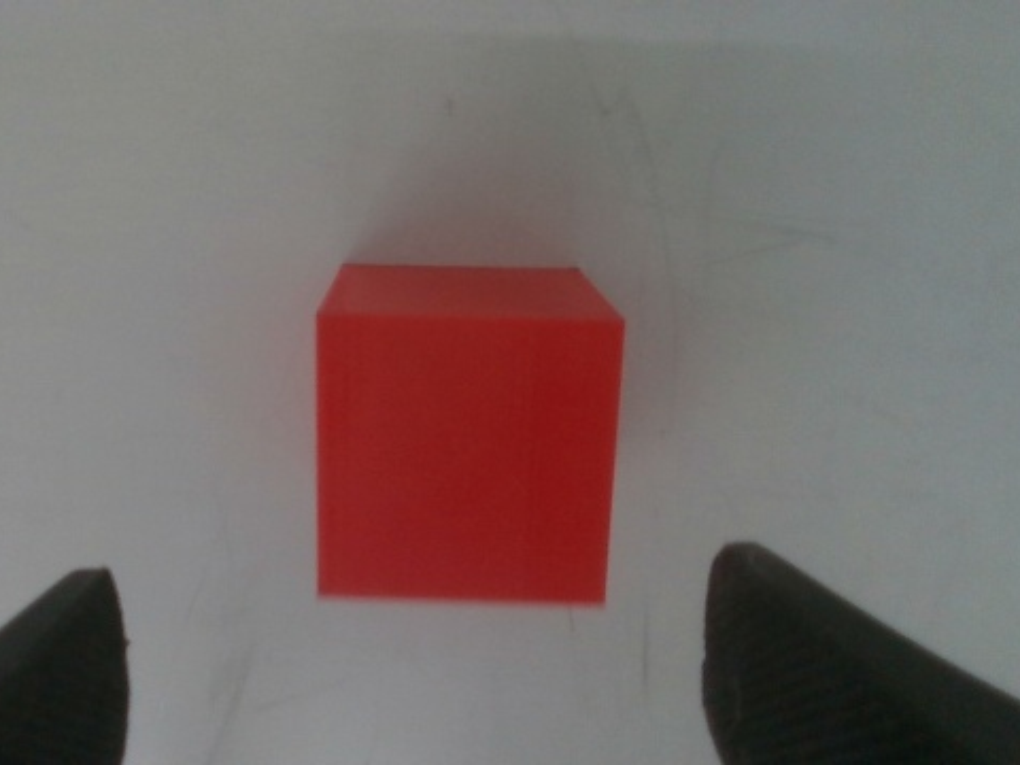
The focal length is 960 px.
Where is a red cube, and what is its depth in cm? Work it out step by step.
Location: (466, 351)
Opposite edges: (320, 432), (615, 436)
Apparent span = sqrt((615 - 320)^2 + (436 - 432)^2) = 295 px
Physical span: about 4.8 cm
Distance = focal length * physical span / apparent span = 960 * 4.8 / 295 = 15.6 cm
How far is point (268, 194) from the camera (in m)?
0.197
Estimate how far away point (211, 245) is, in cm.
20.0
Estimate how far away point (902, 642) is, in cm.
9.0
